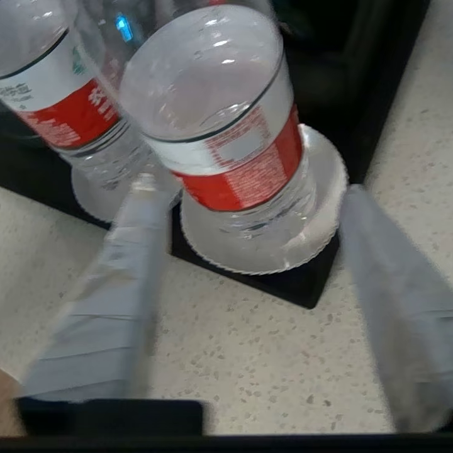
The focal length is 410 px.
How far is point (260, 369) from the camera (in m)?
0.231
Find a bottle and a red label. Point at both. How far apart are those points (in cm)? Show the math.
Bottle: at (5, 38), depth ~ 17.3 cm
Red label: at (236, 189), depth ~ 17.3 cm
Gap in the image plane ~ 12.0 cm
Depth gap = 17.3 - 17.3 = 0.0 cm
Straight-line distance = sqrt(gap in the image plane**2 + depth gap**2) = sqrt(12.0**2 + 0.0**2) = 12.0 cm
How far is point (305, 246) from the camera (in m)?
0.233
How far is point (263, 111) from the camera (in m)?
0.145
